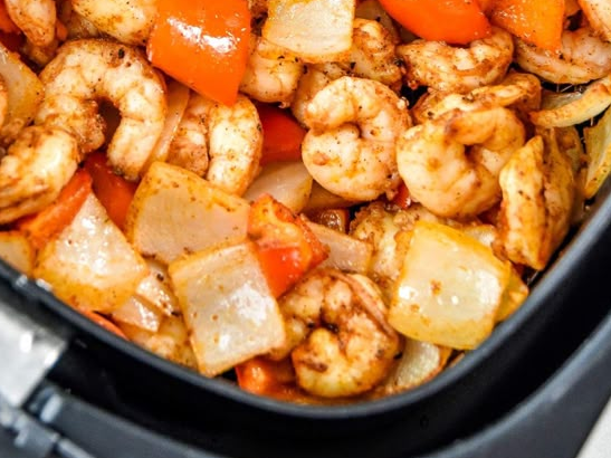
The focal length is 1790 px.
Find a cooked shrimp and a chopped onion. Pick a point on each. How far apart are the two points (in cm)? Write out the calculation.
Cooked shrimp: pixel (7, 171), depth ~ 45.0 cm
Chopped onion: pixel (227, 305), depth ~ 45.7 cm
Gap across the image ~ 6.5 cm
Depth gap = 45.7 - 45.0 = 0.7 cm
Straight-line distance = sqrt(gap across the image**2 + depth gap**2) = sqrt(6.5**2 + 0.7**2) = 6.5 cm
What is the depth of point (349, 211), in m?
0.495
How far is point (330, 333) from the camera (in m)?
0.452
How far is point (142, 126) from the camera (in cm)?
47.4
